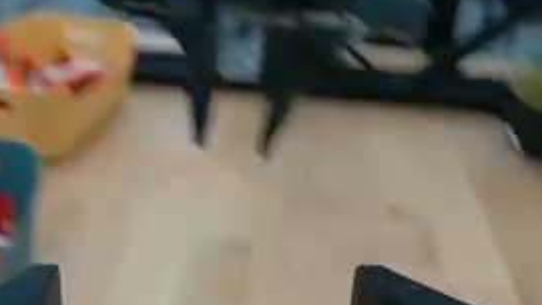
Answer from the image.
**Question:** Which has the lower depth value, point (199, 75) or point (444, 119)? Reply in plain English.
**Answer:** I'd say point (199, 75).

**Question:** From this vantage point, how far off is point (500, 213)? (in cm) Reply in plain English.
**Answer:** I'd say 58.0 centimeters.

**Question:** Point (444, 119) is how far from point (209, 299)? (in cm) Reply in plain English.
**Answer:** Just about 39.4 centimeters.

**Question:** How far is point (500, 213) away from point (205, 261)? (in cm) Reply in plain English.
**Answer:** It comes to 25.9 centimeters.

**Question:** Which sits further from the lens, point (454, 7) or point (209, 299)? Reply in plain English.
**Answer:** Point (454, 7) is more distant.

